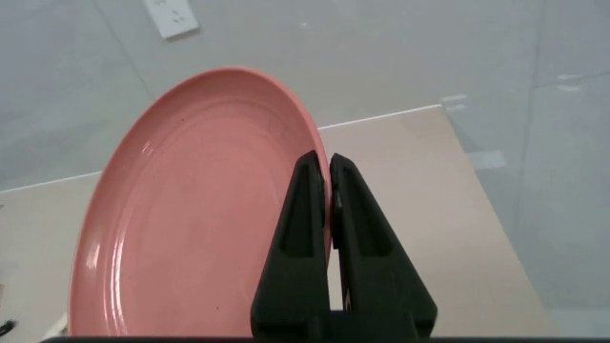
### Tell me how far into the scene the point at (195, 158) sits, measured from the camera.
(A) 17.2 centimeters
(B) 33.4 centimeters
A

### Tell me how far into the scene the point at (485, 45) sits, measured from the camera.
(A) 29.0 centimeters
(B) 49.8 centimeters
B

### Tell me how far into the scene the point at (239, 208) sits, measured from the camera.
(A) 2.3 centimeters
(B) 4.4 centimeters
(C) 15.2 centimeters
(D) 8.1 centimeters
C

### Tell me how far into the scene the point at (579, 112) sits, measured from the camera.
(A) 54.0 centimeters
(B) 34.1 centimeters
A

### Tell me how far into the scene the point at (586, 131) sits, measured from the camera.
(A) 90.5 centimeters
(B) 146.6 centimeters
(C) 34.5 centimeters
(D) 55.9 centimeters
D

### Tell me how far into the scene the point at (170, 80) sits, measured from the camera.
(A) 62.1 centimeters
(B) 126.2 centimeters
A

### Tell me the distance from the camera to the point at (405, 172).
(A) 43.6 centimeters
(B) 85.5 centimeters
A

